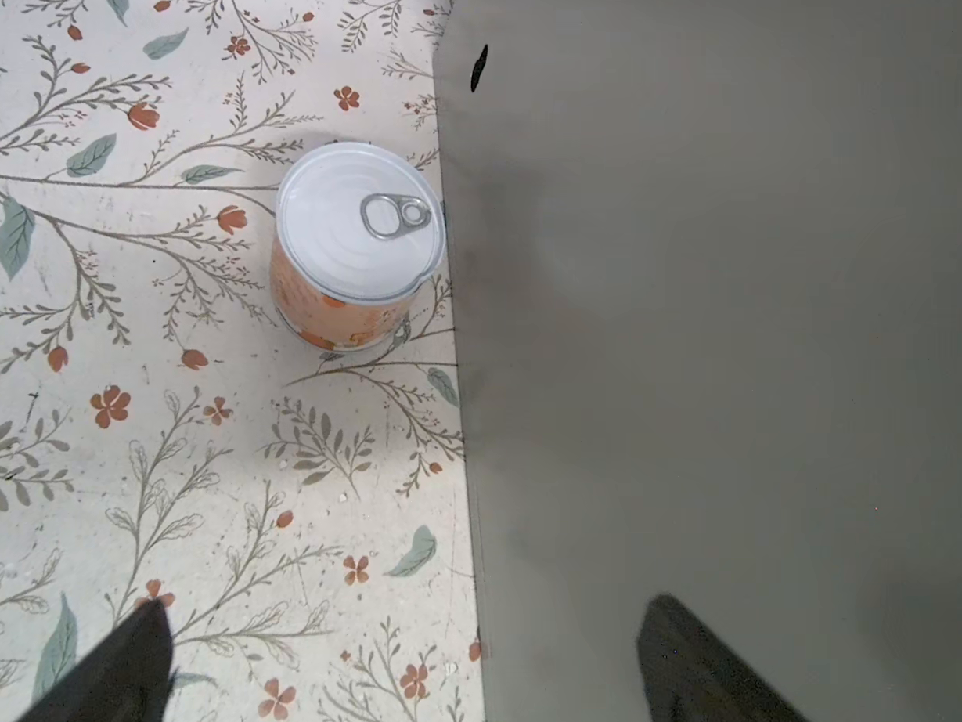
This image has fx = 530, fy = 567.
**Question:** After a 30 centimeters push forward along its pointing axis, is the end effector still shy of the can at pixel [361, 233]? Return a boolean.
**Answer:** false

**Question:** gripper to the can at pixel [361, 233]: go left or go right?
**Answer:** Left for the can at pixel [361, 233].

